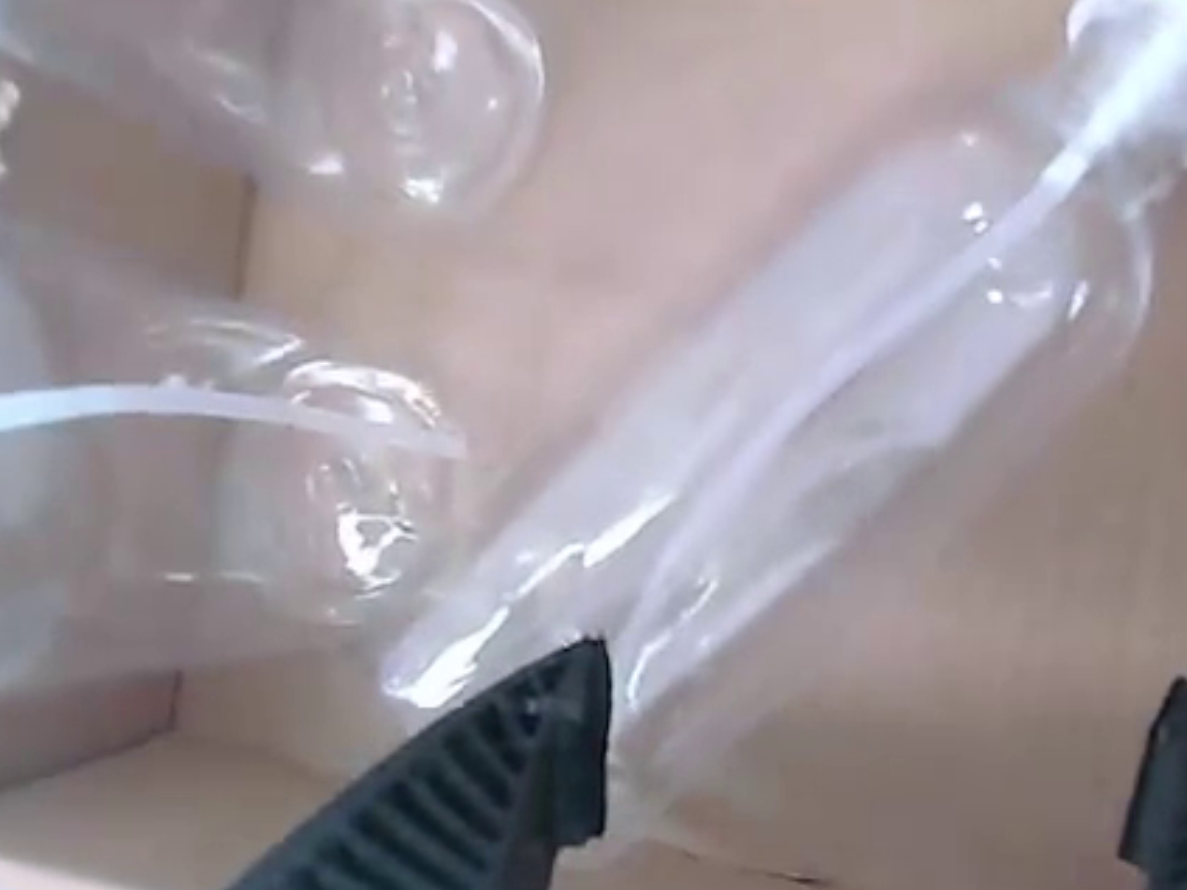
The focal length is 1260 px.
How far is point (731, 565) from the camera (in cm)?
17.5
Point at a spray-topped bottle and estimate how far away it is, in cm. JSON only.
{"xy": [963, 287], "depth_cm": 16.7}
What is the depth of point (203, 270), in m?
0.192
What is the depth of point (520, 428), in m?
0.185
